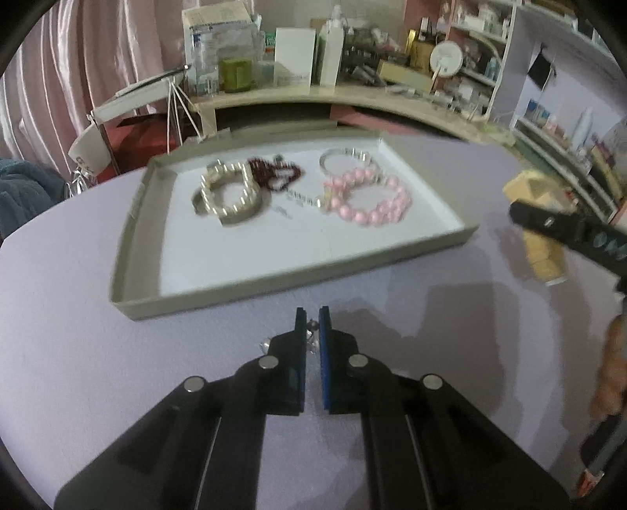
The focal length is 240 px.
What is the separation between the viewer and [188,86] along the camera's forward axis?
0.446m

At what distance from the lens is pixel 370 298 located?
16.3cm

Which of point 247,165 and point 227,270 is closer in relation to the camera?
point 227,270

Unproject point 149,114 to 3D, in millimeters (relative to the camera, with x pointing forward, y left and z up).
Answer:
(518, 504, 438)

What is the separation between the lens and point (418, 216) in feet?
0.725

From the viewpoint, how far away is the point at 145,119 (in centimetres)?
50.7

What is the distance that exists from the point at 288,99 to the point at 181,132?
0.279m

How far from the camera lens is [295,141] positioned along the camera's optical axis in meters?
0.272

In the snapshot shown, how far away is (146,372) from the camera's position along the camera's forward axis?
0.114m

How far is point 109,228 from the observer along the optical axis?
18.6 cm

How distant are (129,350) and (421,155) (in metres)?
0.410

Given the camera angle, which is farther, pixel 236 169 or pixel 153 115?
pixel 153 115

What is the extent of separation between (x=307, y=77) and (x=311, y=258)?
63.9cm

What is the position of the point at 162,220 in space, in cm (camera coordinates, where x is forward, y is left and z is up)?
(19.5, 14.2, 3.4)

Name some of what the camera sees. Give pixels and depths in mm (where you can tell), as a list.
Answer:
- pink bead bracelet (372,200)
- dark red bead bracelet (274,176)
- grey tray (274,286): 153 mm
- silver bangle (345,158)
- white pearl bracelet (229,192)
- folded white rack (137,93): 322 mm

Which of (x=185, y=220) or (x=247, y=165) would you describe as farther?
(x=247, y=165)

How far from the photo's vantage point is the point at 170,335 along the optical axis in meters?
0.134

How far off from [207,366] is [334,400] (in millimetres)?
98
